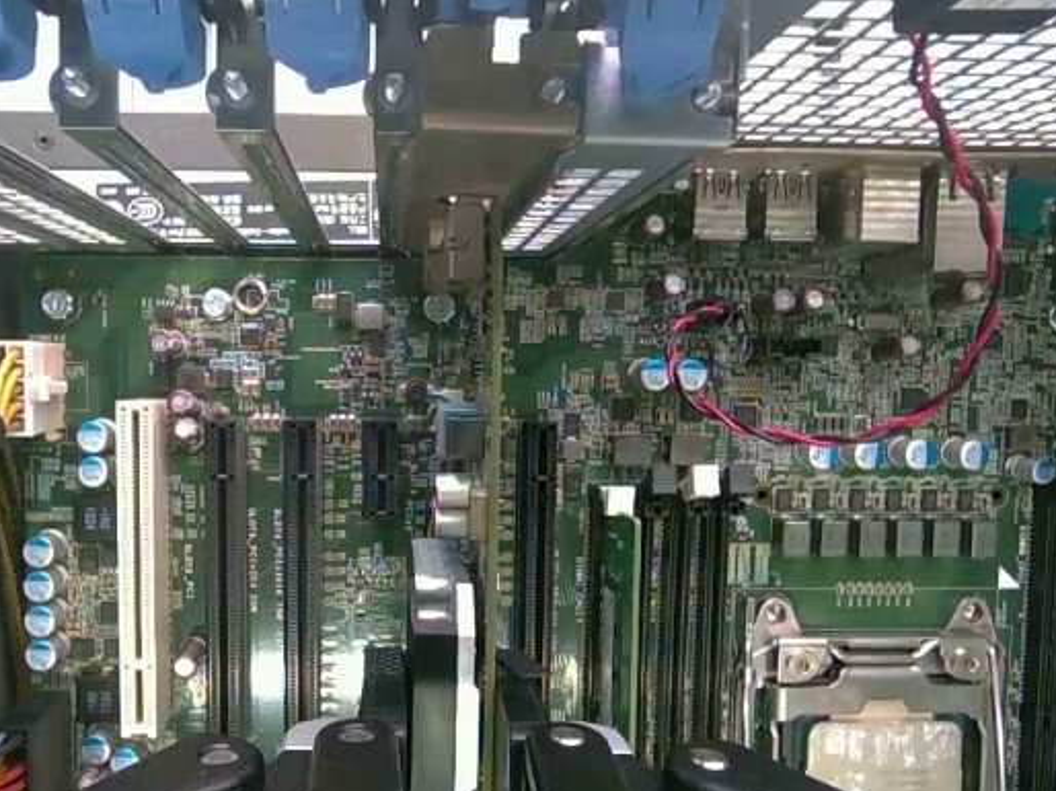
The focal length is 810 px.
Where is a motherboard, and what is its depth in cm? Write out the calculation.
Pixel: (814, 605)
Edges: (27, 518), (1032, 518)
Size in pixels = 1032 - 27 = 1005 px
Physical size: about 27.3 cm
Depth = focal length * physical size / size in pixels = 810 * 27.3 / 1005 = 22.0 cm
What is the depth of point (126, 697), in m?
0.20
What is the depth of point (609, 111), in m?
0.10
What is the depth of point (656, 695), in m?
0.22
